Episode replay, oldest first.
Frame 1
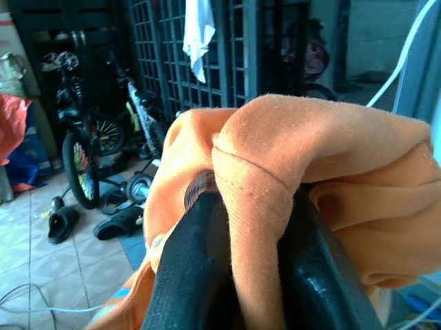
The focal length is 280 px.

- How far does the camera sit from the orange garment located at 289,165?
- ~6 cm
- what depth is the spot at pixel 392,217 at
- ~9 cm
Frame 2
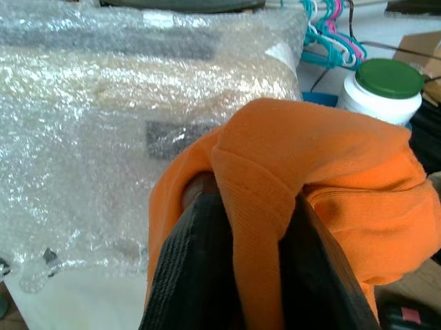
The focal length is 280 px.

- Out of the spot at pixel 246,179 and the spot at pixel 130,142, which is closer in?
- the spot at pixel 246,179
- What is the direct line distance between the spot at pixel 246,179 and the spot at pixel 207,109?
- ~22 cm
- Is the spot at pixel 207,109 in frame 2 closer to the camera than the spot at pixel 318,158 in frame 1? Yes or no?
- no
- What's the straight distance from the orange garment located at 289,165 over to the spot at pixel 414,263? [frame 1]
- ~7 cm
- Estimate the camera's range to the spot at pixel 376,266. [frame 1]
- ~10 cm
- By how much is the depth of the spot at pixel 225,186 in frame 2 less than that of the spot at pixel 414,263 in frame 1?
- 3 cm
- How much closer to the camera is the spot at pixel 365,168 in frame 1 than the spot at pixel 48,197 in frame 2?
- 24 cm
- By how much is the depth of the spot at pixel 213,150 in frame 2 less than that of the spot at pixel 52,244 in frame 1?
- 123 cm
